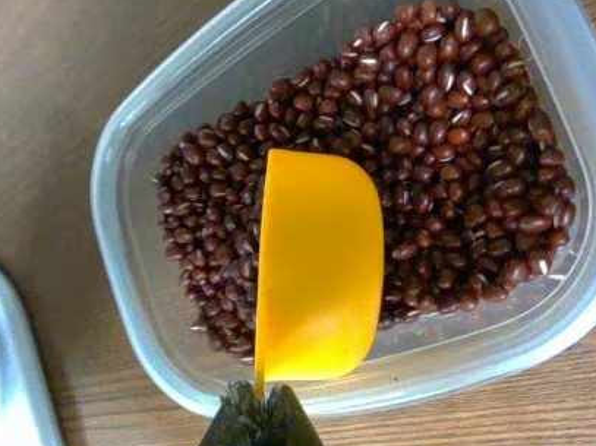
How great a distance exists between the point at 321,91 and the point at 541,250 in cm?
8.4

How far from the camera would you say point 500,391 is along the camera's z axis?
0.180 meters

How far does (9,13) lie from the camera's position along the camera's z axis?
1.084 ft

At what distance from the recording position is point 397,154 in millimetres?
153

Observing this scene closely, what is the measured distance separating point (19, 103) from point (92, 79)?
8.5 centimetres

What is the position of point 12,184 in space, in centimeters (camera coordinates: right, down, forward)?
(-21.5, -2.9, 34.4)

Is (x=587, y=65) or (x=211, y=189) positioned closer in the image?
(x=587, y=65)

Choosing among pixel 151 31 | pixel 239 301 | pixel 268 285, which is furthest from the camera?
pixel 151 31

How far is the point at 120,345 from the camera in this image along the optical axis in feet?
0.952

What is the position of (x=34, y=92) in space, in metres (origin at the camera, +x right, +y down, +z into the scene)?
(-0.184, -0.091, 0.321)

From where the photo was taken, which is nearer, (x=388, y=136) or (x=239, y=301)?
(x=388, y=136)

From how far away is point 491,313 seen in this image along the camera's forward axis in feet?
0.441

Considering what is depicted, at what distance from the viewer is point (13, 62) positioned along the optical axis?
33.1cm

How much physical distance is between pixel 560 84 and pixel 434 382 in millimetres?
74

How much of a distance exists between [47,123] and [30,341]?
0.157 m

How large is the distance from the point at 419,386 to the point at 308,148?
0.279 ft

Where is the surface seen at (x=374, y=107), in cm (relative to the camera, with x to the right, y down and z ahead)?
(2.4, -3.7, 15.5)

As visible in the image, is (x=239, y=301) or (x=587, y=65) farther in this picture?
(x=239, y=301)

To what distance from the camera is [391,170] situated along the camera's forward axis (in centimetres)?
15.4

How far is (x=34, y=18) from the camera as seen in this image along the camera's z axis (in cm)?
31.5

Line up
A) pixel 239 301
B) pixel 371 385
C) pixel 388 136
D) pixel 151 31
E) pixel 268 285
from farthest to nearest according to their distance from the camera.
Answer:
1. pixel 151 31
2. pixel 239 301
3. pixel 388 136
4. pixel 371 385
5. pixel 268 285

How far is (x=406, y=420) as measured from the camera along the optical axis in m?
0.199

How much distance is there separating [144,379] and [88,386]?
5.8 centimetres
